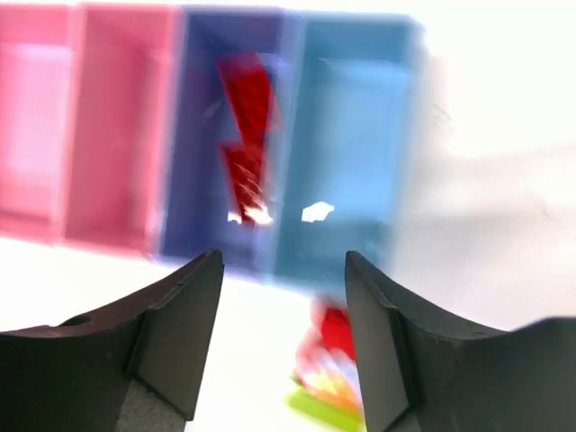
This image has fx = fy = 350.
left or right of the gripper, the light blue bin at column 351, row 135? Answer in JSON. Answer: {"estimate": "right"}
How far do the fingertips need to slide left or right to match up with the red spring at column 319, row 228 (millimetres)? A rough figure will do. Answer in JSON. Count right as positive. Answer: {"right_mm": null}
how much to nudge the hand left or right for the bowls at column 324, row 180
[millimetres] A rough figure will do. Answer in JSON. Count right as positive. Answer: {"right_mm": null}
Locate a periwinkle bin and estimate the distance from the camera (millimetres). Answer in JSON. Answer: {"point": [202, 118], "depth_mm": 283}
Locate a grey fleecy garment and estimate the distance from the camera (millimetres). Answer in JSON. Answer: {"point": null, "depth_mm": null}
